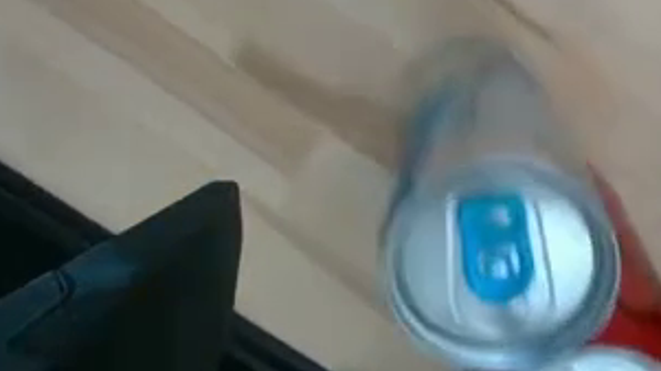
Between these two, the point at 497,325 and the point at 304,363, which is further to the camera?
the point at 304,363

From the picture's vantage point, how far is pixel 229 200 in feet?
0.337

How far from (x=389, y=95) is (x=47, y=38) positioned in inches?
5.59

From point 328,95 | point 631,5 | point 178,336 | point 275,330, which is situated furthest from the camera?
point 275,330

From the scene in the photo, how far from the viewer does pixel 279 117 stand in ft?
0.975

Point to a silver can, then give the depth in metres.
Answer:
[501,255], 0.156 metres

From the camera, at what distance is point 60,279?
3.07 inches

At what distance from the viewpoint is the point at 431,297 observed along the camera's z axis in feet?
0.535

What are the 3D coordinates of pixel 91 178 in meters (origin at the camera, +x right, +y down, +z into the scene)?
(-0.103, -0.004, 0.324)

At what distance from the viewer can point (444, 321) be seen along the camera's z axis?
16.5 cm

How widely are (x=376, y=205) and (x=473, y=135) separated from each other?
5.51 inches

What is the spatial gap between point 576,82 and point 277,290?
0.524 ft

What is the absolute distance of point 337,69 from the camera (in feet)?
0.933

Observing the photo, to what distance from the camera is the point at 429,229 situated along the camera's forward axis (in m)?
0.159

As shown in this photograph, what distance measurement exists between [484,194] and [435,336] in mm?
36

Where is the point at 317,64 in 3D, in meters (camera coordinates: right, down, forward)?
(-0.005, -0.048, 0.285)

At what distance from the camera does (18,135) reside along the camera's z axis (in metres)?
0.321

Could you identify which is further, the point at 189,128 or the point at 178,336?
the point at 189,128
